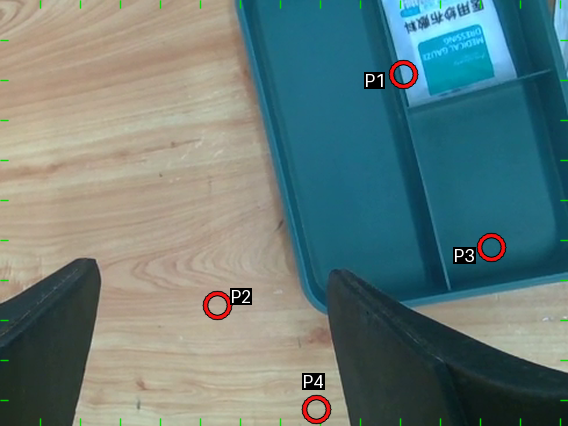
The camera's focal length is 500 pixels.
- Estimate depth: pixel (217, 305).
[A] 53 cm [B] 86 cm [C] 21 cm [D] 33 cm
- [D] 33 cm
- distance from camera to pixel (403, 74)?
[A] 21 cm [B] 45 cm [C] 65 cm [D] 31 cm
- [D] 31 cm
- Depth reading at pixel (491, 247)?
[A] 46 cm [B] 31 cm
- [B] 31 cm
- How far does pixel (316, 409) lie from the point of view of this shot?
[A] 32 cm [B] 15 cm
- [A] 32 cm
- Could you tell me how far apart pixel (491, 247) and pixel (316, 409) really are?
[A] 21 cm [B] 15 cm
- [B] 15 cm
